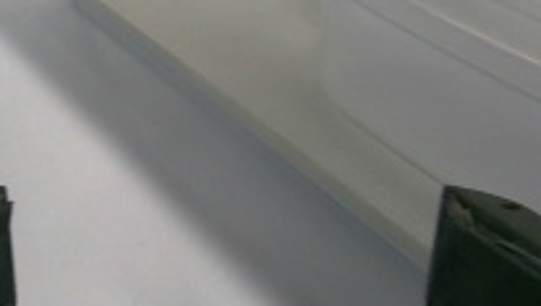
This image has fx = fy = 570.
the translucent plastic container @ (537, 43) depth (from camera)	14.4 centimetres.
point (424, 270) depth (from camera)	18.8 centimetres.
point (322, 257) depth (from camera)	19.5 centimetres.
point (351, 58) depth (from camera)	18.8 centimetres.
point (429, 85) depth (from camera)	17.0 centimetres.
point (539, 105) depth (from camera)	15.0 centimetres.
